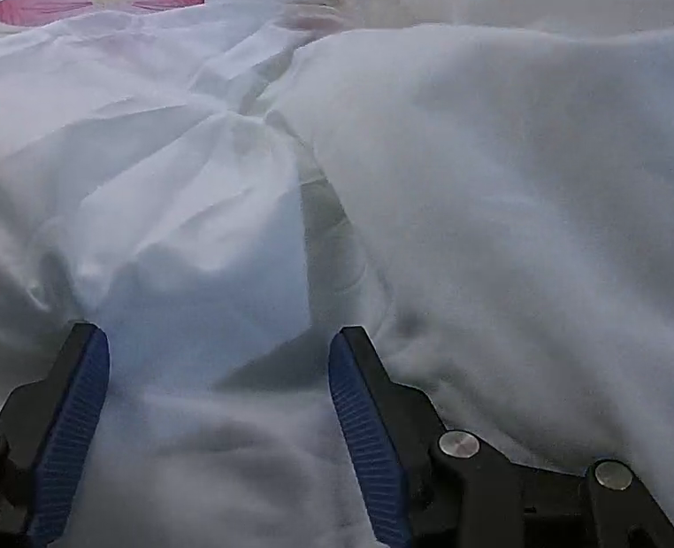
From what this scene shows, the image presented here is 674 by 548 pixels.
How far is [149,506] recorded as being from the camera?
0.341 feet

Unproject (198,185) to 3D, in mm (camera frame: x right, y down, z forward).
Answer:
(-35, -22, 132)

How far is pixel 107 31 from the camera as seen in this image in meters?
0.195

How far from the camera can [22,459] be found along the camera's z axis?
69 millimetres

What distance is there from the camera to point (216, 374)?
122 millimetres

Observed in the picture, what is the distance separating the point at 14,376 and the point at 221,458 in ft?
0.164

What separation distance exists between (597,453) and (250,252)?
0.087 metres

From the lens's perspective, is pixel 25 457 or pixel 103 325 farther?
pixel 103 325

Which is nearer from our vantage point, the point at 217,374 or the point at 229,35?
the point at 217,374

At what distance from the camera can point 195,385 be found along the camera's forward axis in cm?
12.0

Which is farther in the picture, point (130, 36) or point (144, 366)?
point (130, 36)

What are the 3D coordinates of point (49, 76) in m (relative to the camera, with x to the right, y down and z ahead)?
(-0.105, -0.072, 0.170)

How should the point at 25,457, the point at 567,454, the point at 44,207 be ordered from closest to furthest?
the point at 25,457
the point at 567,454
the point at 44,207

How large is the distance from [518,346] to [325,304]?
1.90 inches

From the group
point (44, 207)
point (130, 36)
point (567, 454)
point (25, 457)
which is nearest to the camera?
point (25, 457)

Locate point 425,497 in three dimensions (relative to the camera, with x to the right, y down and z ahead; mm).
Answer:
(15, 34, 79)

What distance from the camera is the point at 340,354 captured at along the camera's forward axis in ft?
0.383

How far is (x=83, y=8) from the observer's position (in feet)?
0.658

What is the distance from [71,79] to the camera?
17.3 cm

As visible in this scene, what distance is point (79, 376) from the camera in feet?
0.306

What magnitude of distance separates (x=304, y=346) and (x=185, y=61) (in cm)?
12.9

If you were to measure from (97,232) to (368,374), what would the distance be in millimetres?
70

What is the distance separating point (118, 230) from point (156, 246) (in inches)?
0.45
